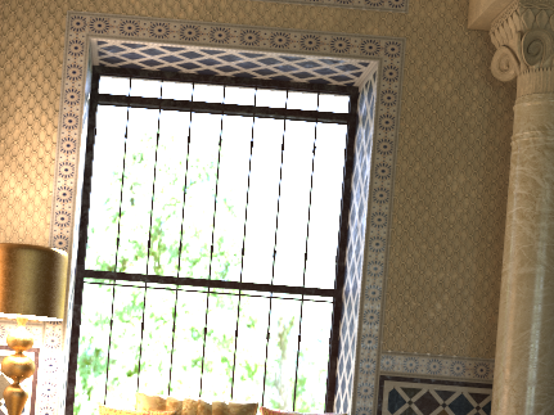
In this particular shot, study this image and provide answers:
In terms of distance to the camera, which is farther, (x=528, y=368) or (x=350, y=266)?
(x=350, y=266)

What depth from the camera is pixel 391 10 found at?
11.6 meters

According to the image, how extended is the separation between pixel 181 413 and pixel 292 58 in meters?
3.66

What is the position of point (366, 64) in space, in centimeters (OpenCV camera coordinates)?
(86, -137, 1169)

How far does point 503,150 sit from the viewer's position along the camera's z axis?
1157 cm

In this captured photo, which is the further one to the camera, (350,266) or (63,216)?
(350,266)

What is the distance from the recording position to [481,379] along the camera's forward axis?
36.8 feet

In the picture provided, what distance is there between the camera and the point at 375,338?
36.5 feet

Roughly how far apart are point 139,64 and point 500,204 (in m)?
3.91

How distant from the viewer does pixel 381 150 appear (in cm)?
1141

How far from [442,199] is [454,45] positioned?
4.92 ft

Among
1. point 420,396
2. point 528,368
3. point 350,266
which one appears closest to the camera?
point 528,368

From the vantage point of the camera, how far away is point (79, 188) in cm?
1124

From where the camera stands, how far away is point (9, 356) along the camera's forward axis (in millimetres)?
9834

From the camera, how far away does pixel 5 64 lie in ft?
36.4

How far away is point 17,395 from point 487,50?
564cm

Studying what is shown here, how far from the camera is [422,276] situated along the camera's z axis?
11.3 meters

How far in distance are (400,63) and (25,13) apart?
366cm

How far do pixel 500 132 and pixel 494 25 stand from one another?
3.33 feet

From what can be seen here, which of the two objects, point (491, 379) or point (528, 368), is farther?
point (491, 379)

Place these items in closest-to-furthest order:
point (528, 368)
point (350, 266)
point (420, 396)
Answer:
point (528, 368) → point (420, 396) → point (350, 266)

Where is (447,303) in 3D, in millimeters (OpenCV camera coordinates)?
(1643, 943, 11272)

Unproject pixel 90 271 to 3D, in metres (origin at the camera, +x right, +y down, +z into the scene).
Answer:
(-1.94, 0.66, 11.83)
